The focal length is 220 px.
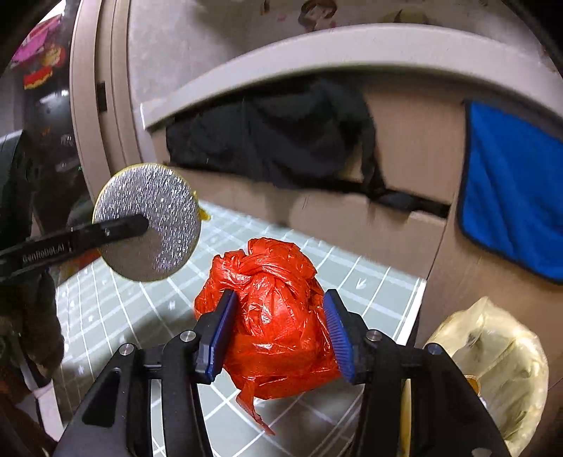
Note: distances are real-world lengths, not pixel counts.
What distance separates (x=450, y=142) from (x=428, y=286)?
0.213m

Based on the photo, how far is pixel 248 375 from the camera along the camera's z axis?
0.306 feet

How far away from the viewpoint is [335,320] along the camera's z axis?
3.69 inches

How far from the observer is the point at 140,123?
641 mm

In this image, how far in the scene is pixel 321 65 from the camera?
20.6 centimetres

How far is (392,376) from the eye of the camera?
0.172ft

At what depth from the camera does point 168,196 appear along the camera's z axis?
0.576 ft

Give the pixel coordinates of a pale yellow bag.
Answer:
(493, 369)

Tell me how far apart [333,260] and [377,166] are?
158 mm

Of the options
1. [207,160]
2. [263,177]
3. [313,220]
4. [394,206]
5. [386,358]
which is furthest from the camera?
[207,160]

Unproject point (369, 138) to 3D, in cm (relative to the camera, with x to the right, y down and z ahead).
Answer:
(10.7, -12.0, 22.6)

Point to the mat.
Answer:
(317, 260)

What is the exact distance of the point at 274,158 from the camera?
34.8 cm

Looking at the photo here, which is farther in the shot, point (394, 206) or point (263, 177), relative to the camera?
point (263, 177)

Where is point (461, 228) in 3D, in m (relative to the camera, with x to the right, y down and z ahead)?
(0.226, -0.012, 0.201)

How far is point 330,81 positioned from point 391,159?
13.3 cm

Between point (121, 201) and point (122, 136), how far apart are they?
758mm

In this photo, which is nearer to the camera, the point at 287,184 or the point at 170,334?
the point at 170,334

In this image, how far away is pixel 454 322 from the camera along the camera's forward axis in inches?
7.51

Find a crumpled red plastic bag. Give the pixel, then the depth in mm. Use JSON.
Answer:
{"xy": [278, 316], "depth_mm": 104}
